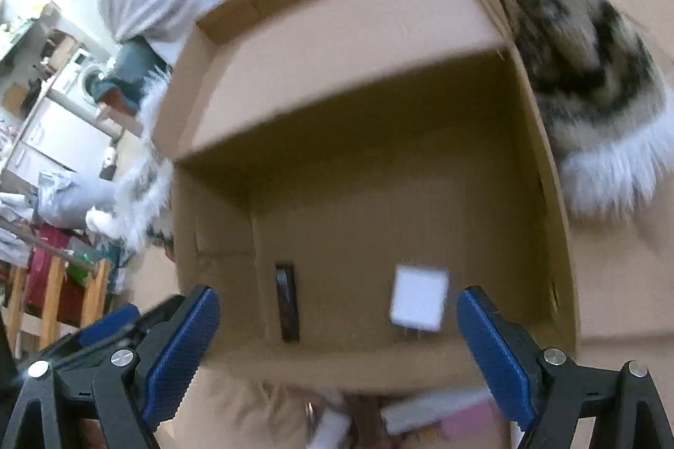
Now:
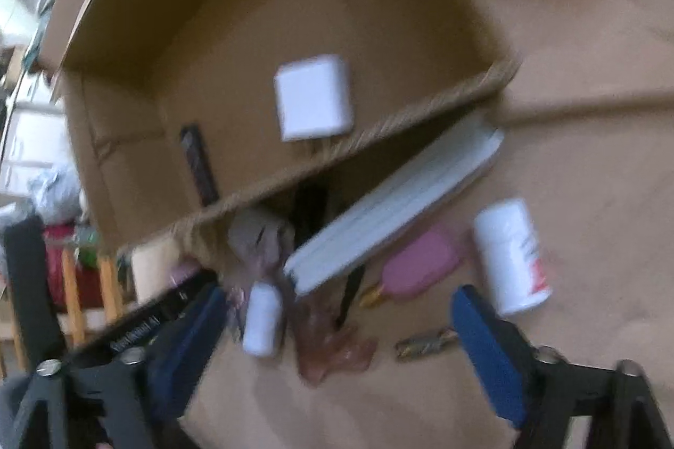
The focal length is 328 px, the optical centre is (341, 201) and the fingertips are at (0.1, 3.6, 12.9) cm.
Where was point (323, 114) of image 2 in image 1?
[429, 316]
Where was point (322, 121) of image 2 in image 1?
[425, 320]
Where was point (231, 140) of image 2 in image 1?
[323, 295]
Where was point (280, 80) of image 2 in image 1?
[402, 276]
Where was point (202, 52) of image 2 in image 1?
[315, 205]
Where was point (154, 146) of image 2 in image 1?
[243, 263]
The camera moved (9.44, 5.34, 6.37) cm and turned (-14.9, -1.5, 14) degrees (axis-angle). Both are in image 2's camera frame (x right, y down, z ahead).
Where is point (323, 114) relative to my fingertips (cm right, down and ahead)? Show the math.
Same point in image 1: (429, 316)
Lens distortion: too large to triangulate
Depth ≈ 17.9 cm
Right of the camera ≈ -1.0 cm
Down from the camera ≈ -4.9 cm
Offset = (right, down, depth) - fingertips = (-1.0, -4.9, 17.9) - (0.1, 3.6, 12.9) = (-1.1, -8.5, 5.0) cm
Between the fingers? no
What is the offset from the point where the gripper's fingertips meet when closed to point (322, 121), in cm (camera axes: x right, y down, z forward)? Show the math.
Same point in image 1: (425, 320)
Lens distortion: too large to triangulate
Depth ≈ 18.0 cm
Right of the camera = (x - centre x) × depth / focal length = (322 - 341) × 18.0 / 328 = -1.0 cm
Down from the camera = (y - centre y) × depth / focal length = (121 - 201) × 18.0 / 328 = -4.4 cm
Offset = (right, down, depth) - fingertips = (-1.0, -4.4, 18.0) - (0.1, 3.6, 12.9) = (-1.1, -8.0, 5.1) cm
Between the fingers? no
